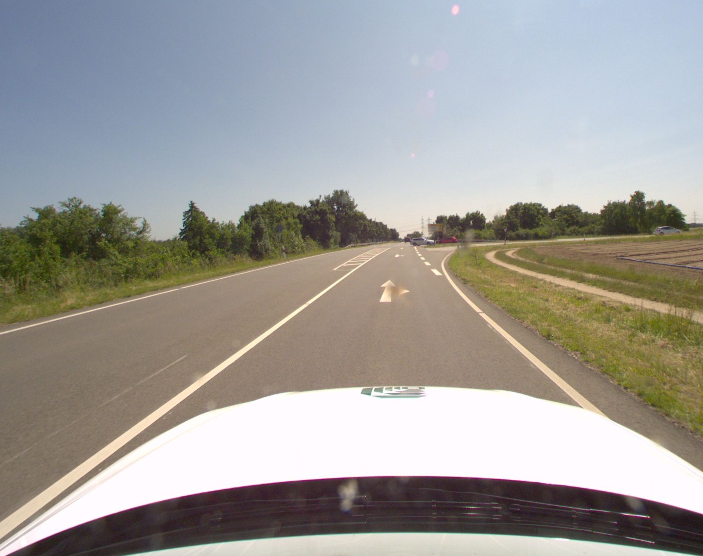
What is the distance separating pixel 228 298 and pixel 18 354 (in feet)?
16.0

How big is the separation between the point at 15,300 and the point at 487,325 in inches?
469

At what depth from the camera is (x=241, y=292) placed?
39.1 ft

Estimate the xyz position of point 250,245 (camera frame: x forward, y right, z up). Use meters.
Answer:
(34.98, -8.57, 2.87)

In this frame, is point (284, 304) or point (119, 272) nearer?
point (284, 304)

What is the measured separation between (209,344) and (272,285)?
24.6 feet

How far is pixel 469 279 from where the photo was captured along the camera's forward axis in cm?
1374

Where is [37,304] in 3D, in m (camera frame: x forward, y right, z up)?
(11.19, -8.09, -0.61)

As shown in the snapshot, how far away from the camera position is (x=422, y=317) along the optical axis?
7.59 m

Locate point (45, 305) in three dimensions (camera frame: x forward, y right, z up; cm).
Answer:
(1099, -776, -63)

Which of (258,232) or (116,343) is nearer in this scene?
(116,343)

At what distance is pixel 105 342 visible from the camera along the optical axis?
6.42m

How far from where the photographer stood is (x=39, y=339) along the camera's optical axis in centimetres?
693

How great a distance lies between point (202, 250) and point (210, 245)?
69 centimetres

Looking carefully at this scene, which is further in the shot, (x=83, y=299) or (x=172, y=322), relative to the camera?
(x=83, y=299)

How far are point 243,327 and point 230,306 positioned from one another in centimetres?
248

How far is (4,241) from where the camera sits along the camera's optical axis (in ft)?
46.6

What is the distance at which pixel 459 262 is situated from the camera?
23165 mm

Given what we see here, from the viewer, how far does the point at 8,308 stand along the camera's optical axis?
1096 cm

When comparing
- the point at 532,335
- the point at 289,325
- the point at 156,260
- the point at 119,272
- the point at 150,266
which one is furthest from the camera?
the point at 156,260

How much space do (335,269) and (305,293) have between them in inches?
322

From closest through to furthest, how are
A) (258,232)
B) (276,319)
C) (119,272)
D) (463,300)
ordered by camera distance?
(276,319), (463,300), (119,272), (258,232)

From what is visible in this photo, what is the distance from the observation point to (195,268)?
23.1 metres
